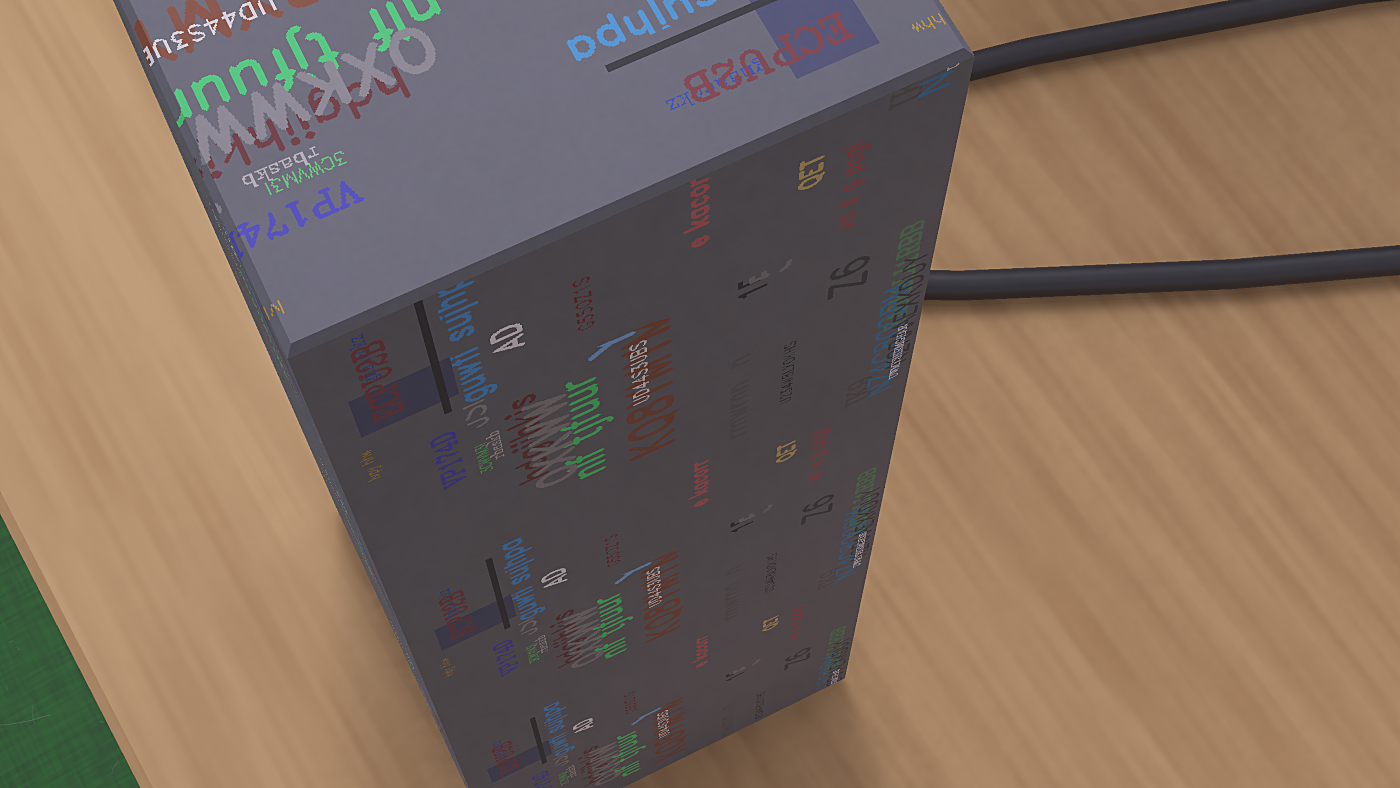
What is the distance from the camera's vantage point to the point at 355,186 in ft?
0.618

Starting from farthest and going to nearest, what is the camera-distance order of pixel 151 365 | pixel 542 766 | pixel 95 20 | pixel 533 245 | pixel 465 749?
pixel 95 20
pixel 151 365
pixel 542 766
pixel 465 749
pixel 533 245

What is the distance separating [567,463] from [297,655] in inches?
6.33

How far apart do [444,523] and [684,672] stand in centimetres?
10.1

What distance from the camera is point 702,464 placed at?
251 millimetres

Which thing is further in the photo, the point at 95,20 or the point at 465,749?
the point at 95,20

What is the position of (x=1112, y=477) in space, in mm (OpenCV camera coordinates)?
(74, 15, 391)

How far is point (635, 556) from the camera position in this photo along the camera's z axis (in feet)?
0.880

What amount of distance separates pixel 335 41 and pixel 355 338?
0.093 feet

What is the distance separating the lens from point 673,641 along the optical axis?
30.7 centimetres

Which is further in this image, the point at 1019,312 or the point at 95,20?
the point at 95,20

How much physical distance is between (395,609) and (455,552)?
0.012 m

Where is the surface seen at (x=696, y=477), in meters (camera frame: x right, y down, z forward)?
(0.000, 0.010, 0.254)

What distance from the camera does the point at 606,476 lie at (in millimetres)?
240

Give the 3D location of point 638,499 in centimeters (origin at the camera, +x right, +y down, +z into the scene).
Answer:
(-0.7, 1.2, 25.1)

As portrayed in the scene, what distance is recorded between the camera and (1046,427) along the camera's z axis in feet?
1.295

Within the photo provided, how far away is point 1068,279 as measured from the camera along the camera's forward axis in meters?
0.401

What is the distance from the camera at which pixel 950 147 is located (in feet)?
0.684

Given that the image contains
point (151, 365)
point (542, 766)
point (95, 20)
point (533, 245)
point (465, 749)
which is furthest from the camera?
point (95, 20)

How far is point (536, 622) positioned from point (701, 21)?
10.1 cm

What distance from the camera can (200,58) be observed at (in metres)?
0.193

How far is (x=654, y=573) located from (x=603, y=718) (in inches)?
2.15

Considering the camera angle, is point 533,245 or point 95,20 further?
point 95,20
